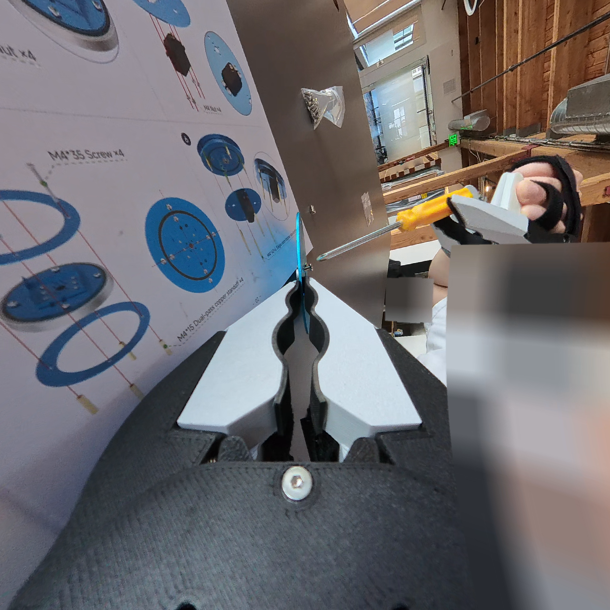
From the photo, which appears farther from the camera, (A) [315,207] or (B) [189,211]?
(A) [315,207]

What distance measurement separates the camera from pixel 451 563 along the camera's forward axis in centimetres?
4.1

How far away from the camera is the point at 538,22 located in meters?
3.882

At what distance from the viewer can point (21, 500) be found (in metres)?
0.056

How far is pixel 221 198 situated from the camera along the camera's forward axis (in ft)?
0.432

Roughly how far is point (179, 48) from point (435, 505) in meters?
0.191

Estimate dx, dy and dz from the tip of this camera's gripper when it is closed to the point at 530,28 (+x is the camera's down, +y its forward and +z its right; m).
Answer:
(-4.243, 3.787, 3.466)

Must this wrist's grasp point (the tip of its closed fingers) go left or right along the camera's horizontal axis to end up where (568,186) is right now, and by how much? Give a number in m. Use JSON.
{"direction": "right", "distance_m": 0.233}

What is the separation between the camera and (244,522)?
0.045 m

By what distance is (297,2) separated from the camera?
0.302 metres

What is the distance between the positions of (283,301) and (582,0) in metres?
5.619

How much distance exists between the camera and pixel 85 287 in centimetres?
7.2

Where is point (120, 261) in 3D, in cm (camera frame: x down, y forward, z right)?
(-1.4, 8.2, -5.9)

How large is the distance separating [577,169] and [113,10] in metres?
4.017

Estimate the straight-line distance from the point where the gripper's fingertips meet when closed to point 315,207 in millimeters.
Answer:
139

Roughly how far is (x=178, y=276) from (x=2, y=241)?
47 millimetres

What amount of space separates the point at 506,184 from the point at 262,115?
0.652 feet

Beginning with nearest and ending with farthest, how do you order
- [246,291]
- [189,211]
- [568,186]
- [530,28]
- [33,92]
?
[33,92] → [189,211] → [246,291] → [568,186] → [530,28]

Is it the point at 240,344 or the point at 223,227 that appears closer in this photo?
the point at 240,344

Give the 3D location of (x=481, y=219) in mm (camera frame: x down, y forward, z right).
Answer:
(-66, 196, 135)

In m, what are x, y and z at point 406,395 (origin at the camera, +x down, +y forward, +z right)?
(0.025, 0.072, 0.028)

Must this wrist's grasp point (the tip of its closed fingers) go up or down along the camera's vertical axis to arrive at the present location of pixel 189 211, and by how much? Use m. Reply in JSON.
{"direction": "up", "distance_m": 0.026}

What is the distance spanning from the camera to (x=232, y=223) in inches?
5.38

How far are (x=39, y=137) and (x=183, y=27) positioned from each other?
0.106m

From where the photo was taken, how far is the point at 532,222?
0.654 feet

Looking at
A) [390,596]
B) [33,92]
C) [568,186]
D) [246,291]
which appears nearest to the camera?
[390,596]
